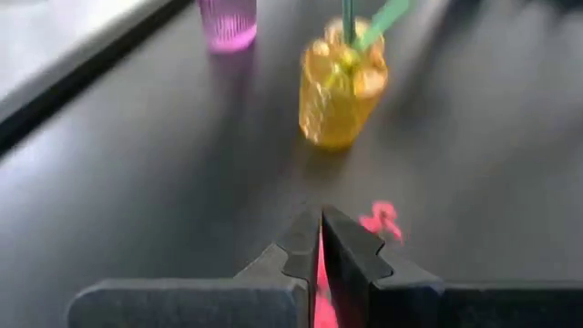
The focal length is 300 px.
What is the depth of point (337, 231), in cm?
8.2
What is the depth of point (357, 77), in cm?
22.5
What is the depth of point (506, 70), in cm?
37.7
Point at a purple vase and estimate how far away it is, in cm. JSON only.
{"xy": [230, 15], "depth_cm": 31.3}
